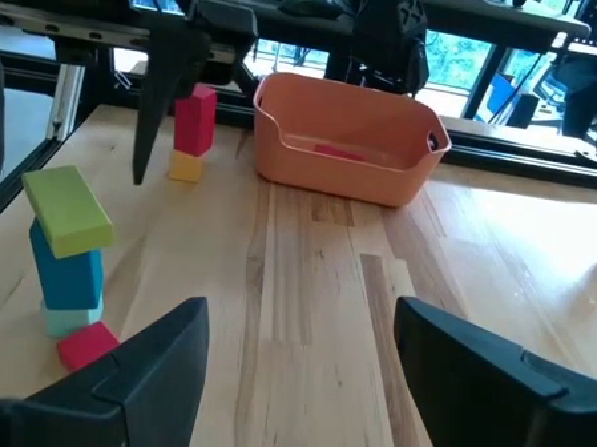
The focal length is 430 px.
[request] Does the lime-green bar at 67,208 lie closer than 40 centimetres to the tips of the claw? (Y/N)
[reply] Y
[request] What's the approach distance from the fingertips to the blue block at 71,277? No need to be exact. Don't use digits.
[reply] thirteen centimetres
[request] To get my fingers lined up with the blue block at 71,277, which way and how far do I move sideways? No need to be exact. Don't use digits.
[reply] twelve centimetres left
